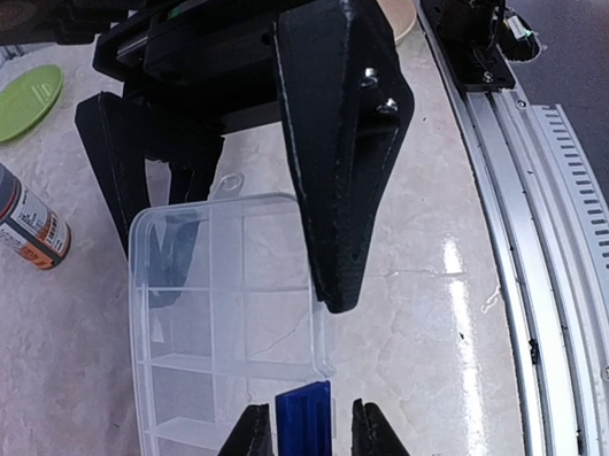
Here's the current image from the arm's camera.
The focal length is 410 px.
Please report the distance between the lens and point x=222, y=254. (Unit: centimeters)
Around 11.8 cm.
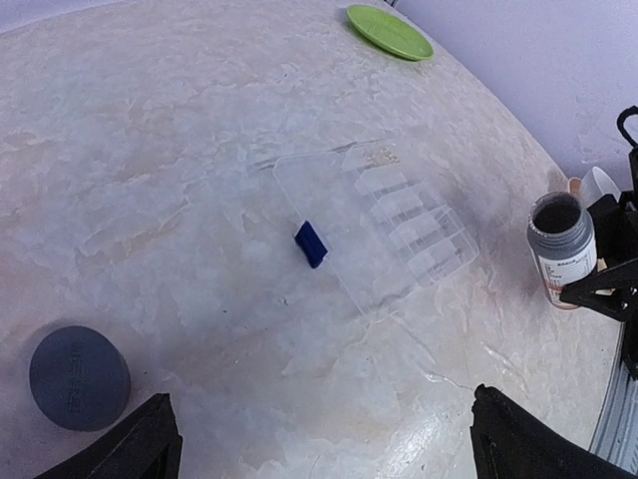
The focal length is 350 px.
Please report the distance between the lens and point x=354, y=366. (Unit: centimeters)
Around 20.3 cm.
